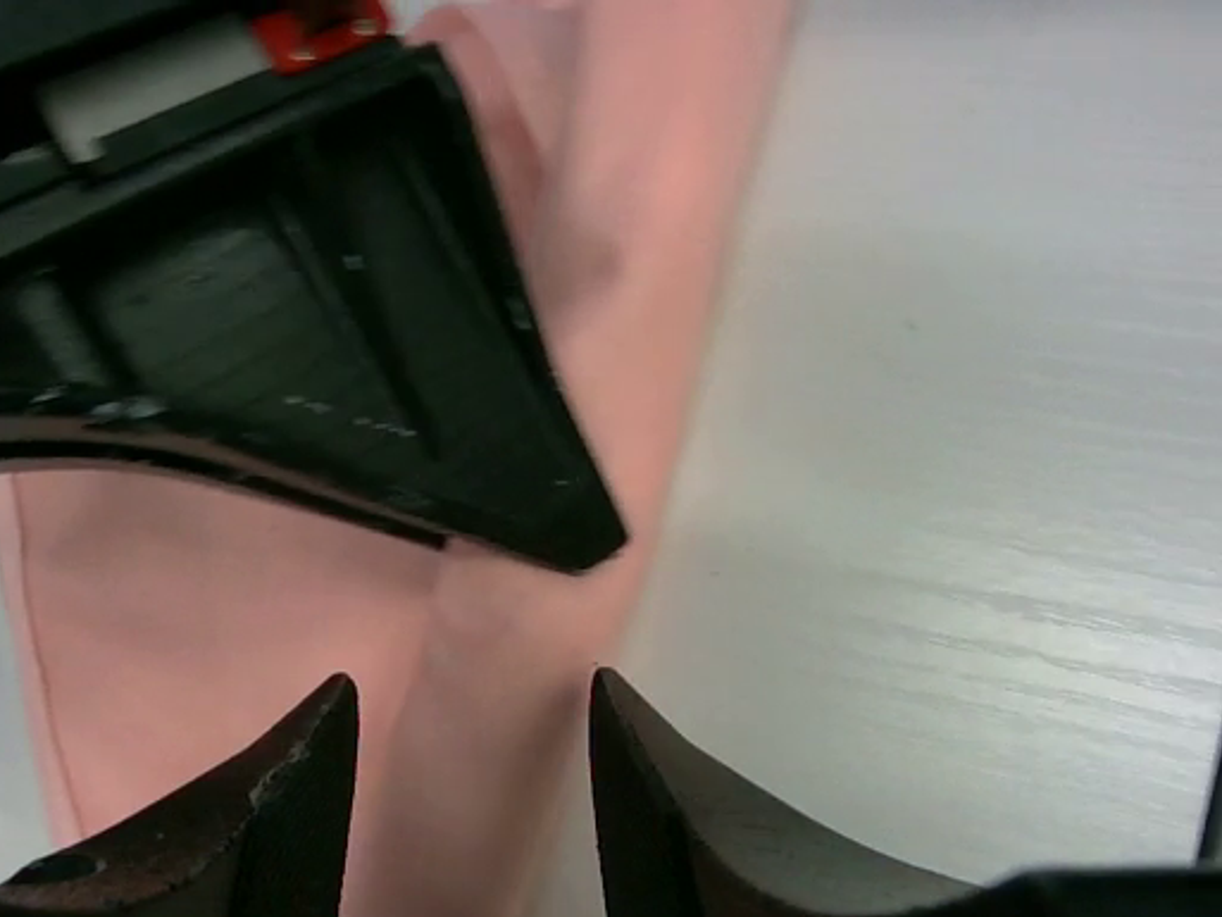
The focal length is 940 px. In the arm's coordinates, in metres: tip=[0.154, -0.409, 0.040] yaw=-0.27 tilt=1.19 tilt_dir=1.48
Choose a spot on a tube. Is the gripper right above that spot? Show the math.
Tube: at (487, 787)
Spot straight below the gripper: (511, 706)
Offset right in the image ~ -0.007 m
Offset up in the image ~ -0.014 m
Image right, in the arm's axes = (cos(yaw), sin(yaw)) = (cos(-0.27), sin(-0.27)) = (0.964, -0.267)
Image up, in the arm's axes = (-sin(yaw), cos(yaw)) = (0.267, 0.964)
Move = offset right * image right + offset up * image up = -0.007 * (0.964, -0.267) + (-0.014) * (0.267, 0.964) = (-0.010, -0.012) m
New position = tip + move = (0.154, -0.409) + (-0.010, -0.012) = (0.144, -0.421) m
Length of the move = sqrt((-0.010)**2 + (-0.012)**2) = 0.016 m
Lined up (within 0.02 m)? 0.016 < 0.02, so yes
